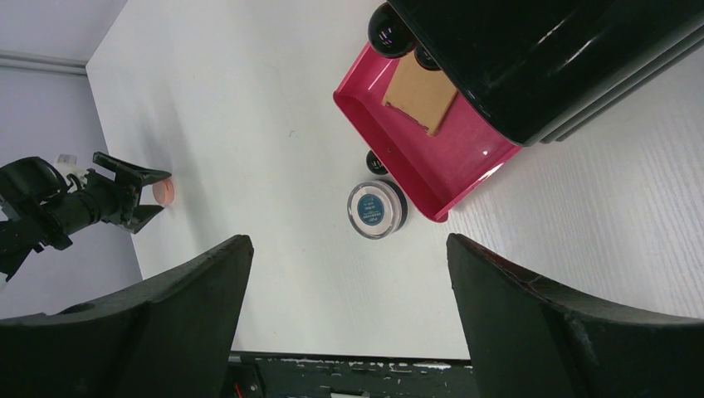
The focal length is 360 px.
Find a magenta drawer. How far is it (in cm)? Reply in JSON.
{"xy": [448, 166], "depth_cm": 34.6}
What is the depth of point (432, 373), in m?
0.40
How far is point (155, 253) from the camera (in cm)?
77.9
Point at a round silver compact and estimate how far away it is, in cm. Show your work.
Position in the image: (376, 210)
Edge pixels: (364, 183), (390, 234)
Span in pixels = √((390 - 364)² + (234 - 183)²) = 57 px
True span ≈ 6.1 cm
Distance from the camera = focal length × true span / span in pixels = 360 × 6.1 / 57 = 38.5 cm
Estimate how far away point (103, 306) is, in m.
0.07
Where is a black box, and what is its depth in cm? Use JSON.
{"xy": [548, 58], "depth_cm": 13.9}
